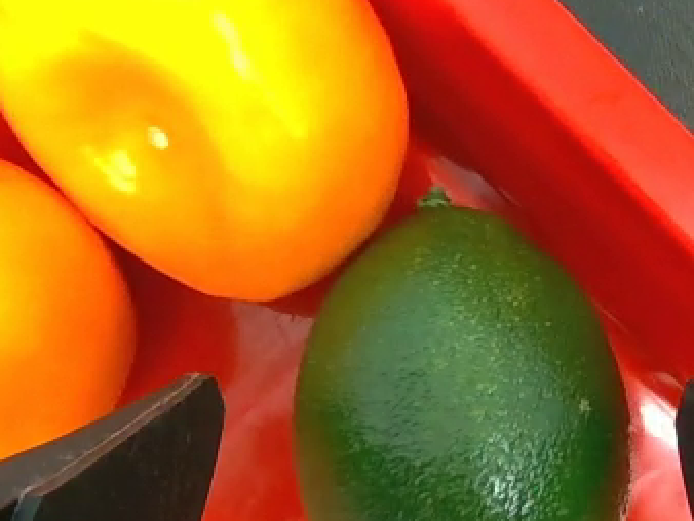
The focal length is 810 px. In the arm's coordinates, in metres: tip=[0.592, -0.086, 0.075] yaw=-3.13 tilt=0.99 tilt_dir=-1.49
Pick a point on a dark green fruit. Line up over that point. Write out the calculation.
Dark green fruit: pixel (460, 429)
Spot straight below the gripper: (443, 401)
Offset right in the picture: about 0.004 m
Offset up in the picture: about -0.005 m
Picture right, in the arm's axes = (cos(yaw), sin(yaw)) = (cos(-3.13), sin(-3.13)) = (-1.000, -0.012)
Picture up, in the arm's axes = (-sin(yaw), cos(yaw)) = (0.012, -1.000)
Move = offset right * picture right + offset up * picture up = 0.004 * (-1.000, -0.012) + (-0.005) * (0.012, -1.000) = (-0.004, 0.005) m
New position = tip + move = (0.592, -0.086) + (-0.004, 0.005) = (0.588, -0.081) m
Distance to move = sqrt((-0.004)^2 + 0.005^2) = 0.006 m
Already lined up (within 0.02 m)? 0.006 < 0.02, so yes
